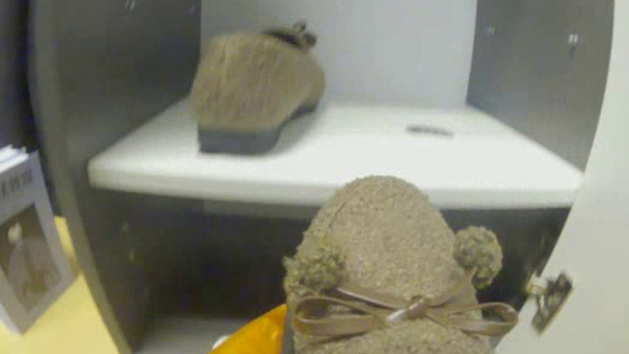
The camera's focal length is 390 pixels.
Estimate depth: the spot at x=47, y=233. No need to be exact.
459 mm
For this image, determine the depth of the shelf @ x=370, y=162. No need to be exact.
260 mm
Which is at a greater distance from the camera, the spot at x=563, y=145 or the shoe cabinet @ x=106, y=21?
the spot at x=563, y=145
